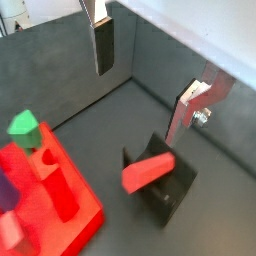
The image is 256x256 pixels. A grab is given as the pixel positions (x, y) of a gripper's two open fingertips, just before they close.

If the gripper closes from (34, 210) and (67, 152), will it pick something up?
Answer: Yes

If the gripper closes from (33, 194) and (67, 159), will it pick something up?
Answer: Yes

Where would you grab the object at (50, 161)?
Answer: [[36, 192], [65, 165]]

